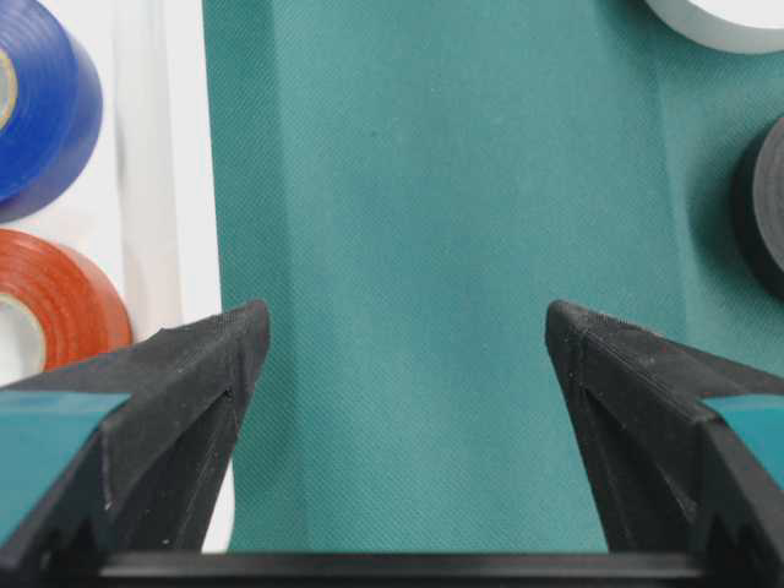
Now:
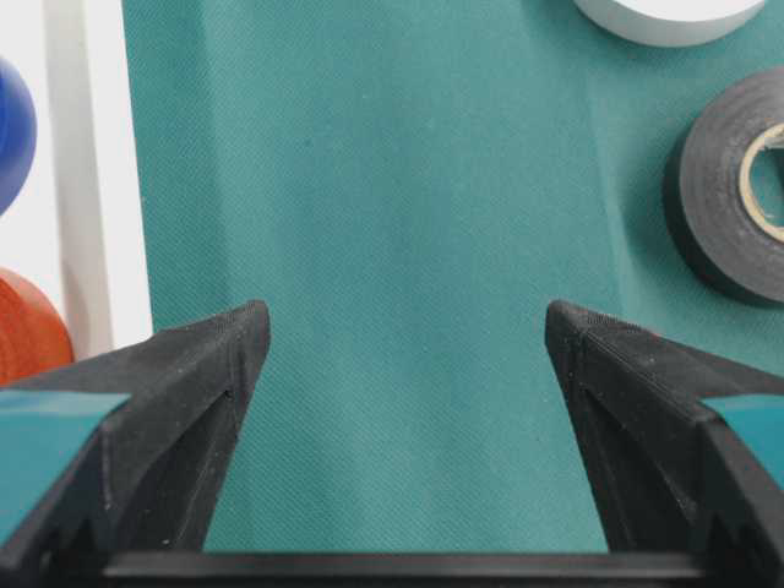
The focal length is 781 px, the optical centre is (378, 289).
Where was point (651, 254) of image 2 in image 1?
[716, 261]
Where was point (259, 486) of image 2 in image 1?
[311, 476]
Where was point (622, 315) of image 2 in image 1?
[685, 321]
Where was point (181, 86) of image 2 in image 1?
[250, 72]
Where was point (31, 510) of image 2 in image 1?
on the gripper
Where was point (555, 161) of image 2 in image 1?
[623, 163]
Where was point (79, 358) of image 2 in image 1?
[136, 338]
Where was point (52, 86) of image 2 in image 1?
[120, 67]
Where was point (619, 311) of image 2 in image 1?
[682, 317]
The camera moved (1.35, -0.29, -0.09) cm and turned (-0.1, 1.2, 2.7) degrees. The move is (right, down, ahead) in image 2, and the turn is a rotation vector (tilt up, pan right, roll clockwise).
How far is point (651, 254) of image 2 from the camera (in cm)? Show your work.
Same point in image 1: (716, 261)
Lens distortion: small
Without the rotation = (716, 261) rotated by (0.1, -1.2, -2.7) degrees = (695, 245)
Disparity in x = 695 - 651 = 44 px
Pixels from centre = 695 - 378 = 317 px
Depth = (focal length * move right - pixels from centre * move ahead) / disparity = (781 * 1.35 - 317 * (-0.09)) / 44 = (1054.35 - (-28.53)) / 44 = 1082.88 / 44 = 24.6 cm
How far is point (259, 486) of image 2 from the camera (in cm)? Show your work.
Same point in image 1: (311, 476)
Lens distortion: small
Without the rotation = (311, 476) rotated by (0.1, -1.2, -2.7) degrees = (303, 478)
Disparity in x = 303 - 259 = 44 px
Pixels from centre = 303 - 378 = -75 px
Depth = (focal length * move right - pixels from centre * move ahead) / disparity = (781 * 1.35 - (-75) * (-0.09)) / 44 = (1054.35 - 6.75) / 44 = 1047.6 / 44 = 23.8 cm
